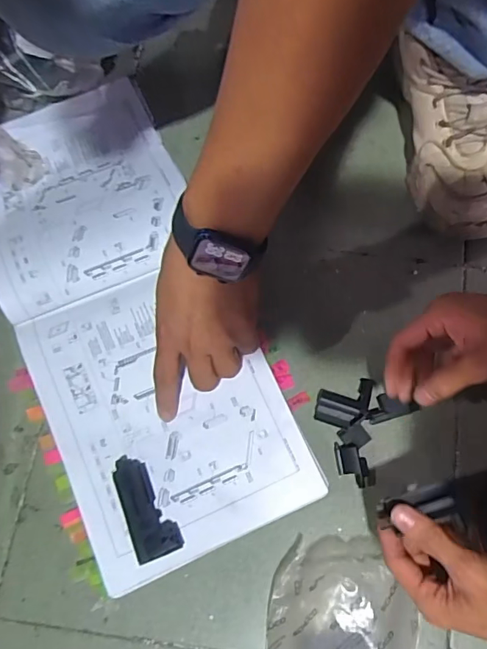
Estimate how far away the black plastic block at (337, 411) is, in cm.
47.3
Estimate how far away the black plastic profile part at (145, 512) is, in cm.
42.8
